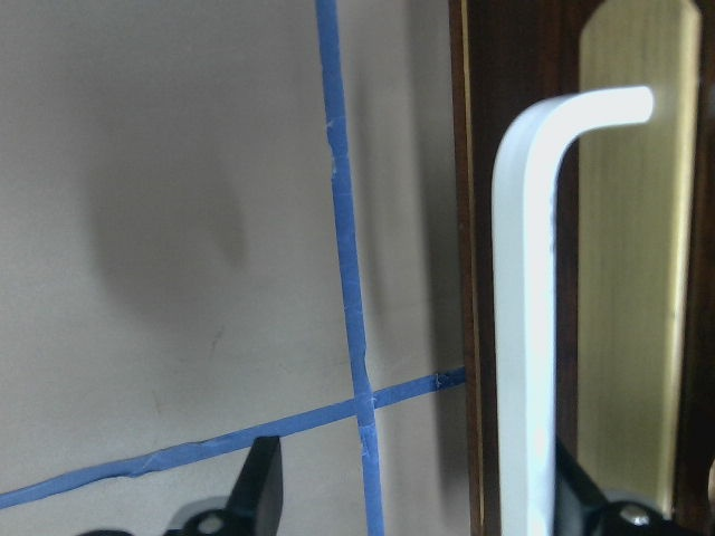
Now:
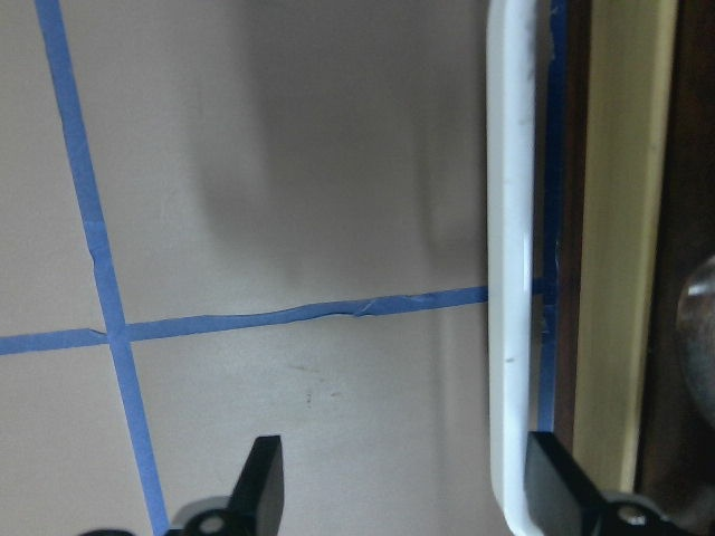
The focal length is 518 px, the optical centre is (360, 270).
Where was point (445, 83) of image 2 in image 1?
[215, 204]
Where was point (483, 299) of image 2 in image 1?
[288, 432]
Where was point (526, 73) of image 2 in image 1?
moved
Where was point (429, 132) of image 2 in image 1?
[202, 258]
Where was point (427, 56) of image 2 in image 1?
[189, 176]
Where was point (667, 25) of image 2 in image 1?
moved
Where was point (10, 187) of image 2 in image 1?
out of view
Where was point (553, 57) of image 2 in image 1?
[335, 171]
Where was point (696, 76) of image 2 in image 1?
moved
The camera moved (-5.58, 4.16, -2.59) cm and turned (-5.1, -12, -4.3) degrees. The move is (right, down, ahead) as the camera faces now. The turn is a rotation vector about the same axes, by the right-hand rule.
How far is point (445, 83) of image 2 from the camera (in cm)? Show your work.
Match in image 1: (215, 204)
Lens distortion: small
Without the rotation = (215, 204) rotated by (5.1, 12, 4.3) degrees = (333, 153)
Parallax in x = 333 - 445 = -112 px
Pixels from centre = 333 - 360 = -27 px
Depth = (focal length * move right - pixels from centre * move ahead) / parallax = (518 * (-5.58) - (-27) * (-2.59)) / (-112) = (-2890.44 - 69.93) / (-112) = -2960.37 / (-112) = 26.4 cm
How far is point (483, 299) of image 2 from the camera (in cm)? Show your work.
Match in image 1: (288, 432)
Lens distortion: small
Without the rotation = (288, 432) rotated by (5.1, 12, 4.3) degrees = (388, 380)
Parallax in x = 388 - 483 = -95 px
Pixels from centre = 388 - 360 = 28 px
Depth = (focal length * move right - pixels from centre * move ahead) / parallax = (518 * (-5.58) - 28 * (-2.59)) / (-95) = (-2890.44 - (-72.52)) / (-95) = -2817.92 / (-95) = 29.7 cm
